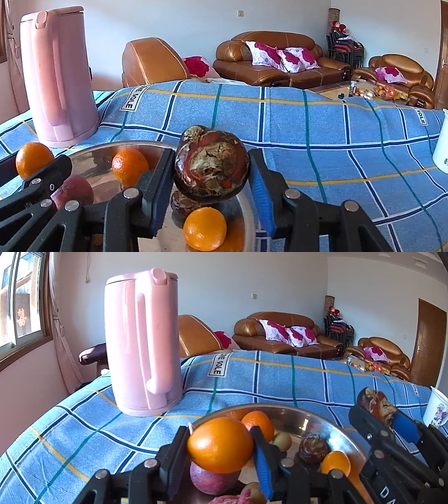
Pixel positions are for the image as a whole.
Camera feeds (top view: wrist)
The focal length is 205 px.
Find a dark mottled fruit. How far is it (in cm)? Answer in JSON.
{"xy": [211, 168], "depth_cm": 9.6}
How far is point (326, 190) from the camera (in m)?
0.205
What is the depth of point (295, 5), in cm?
310.3
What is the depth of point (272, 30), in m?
3.014
